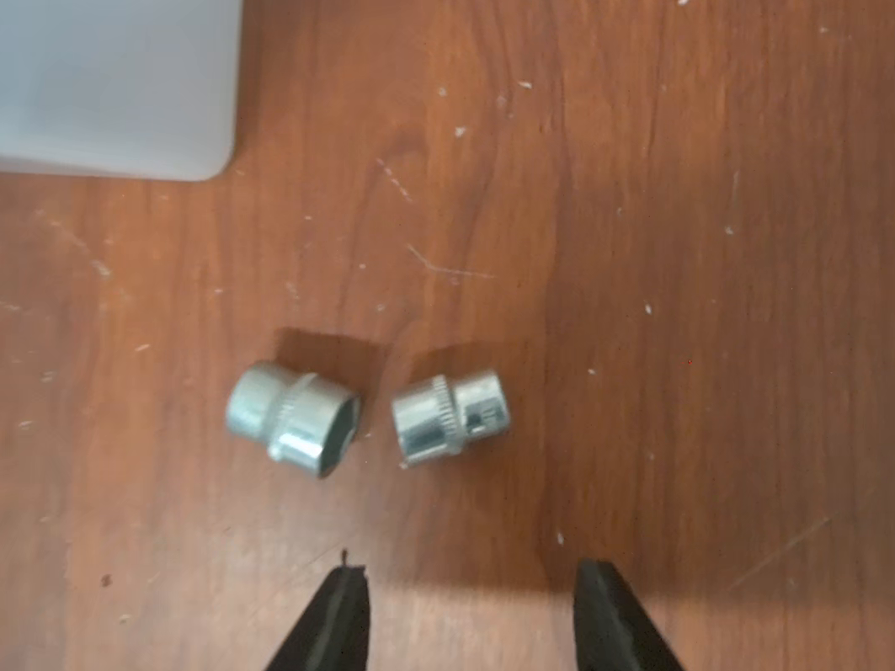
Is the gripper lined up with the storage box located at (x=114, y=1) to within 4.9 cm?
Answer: no
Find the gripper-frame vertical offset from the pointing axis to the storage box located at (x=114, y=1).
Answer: Up by 3.3 in.
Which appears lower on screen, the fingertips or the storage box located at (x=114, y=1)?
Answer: The fingertips.
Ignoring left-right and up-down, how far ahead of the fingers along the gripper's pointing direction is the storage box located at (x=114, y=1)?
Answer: 1.1 in.
